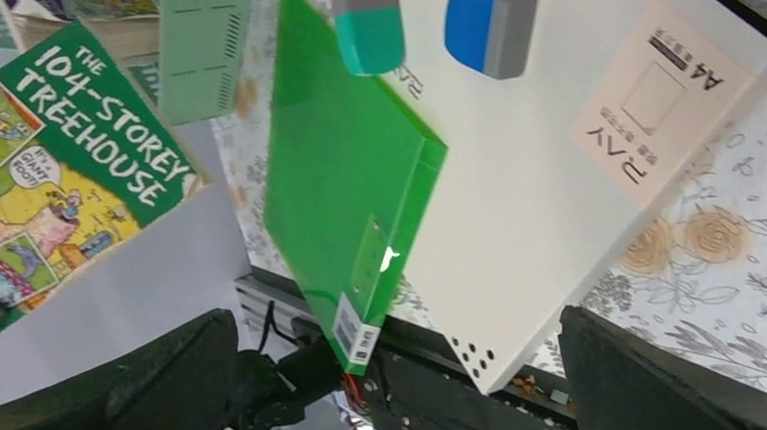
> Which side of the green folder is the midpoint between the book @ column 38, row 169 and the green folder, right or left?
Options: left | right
left
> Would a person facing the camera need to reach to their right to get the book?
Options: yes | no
yes
